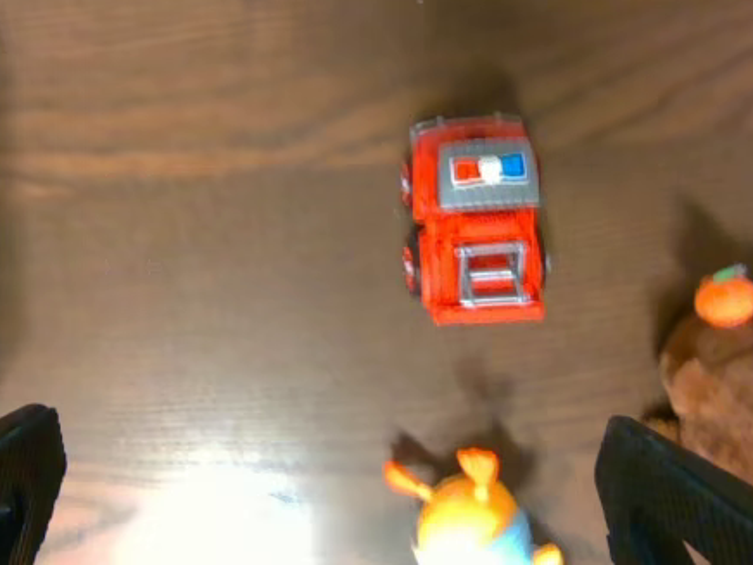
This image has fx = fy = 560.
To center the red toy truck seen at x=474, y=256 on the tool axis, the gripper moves 66 mm right and 34 mm down.
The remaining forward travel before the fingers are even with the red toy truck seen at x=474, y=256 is 153 mm.
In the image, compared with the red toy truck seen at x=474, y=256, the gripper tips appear lower.
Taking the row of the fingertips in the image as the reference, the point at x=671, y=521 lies below it.
